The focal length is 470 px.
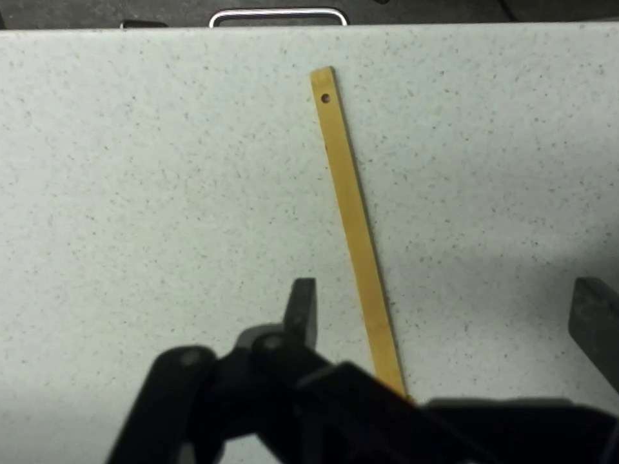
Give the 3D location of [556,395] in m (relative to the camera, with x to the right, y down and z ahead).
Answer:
(0.169, 0.112, 0.309)

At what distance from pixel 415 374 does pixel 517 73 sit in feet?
0.650

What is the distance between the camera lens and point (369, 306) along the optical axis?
0.296m

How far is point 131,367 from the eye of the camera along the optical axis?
351 mm

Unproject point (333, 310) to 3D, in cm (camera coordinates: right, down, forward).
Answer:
(1.6, 5.1, 30.6)

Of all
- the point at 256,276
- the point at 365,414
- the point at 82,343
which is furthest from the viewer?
the point at 82,343

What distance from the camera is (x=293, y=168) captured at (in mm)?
275

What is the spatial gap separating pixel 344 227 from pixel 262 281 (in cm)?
6.6

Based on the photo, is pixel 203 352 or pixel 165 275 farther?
pixel 165 275

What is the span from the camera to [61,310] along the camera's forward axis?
341mm

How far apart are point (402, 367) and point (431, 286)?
0.064 meters

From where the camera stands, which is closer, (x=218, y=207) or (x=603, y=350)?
(x=603, y=350)

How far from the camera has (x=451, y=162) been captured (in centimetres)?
25.9

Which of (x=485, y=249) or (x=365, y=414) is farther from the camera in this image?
(x=485, y=249)

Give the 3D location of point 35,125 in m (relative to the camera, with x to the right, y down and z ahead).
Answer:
(-0.159, -0.062, 0.292)

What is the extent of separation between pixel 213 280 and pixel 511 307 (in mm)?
190

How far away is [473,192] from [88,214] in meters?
0.235

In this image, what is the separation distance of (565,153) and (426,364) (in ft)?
0.521

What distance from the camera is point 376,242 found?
0.932 ft

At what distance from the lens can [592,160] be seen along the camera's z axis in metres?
0.245

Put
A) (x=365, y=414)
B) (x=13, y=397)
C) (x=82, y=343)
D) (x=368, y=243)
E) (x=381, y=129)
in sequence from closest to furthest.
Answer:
1. (x=365, y=414)
2. (x=381, y=129)
3. (x=368, y=243)
4. (x=82, y=343)
5. (x=13, y=397)

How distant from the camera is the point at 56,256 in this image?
1.063 feet

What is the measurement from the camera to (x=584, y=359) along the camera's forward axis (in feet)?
0.953
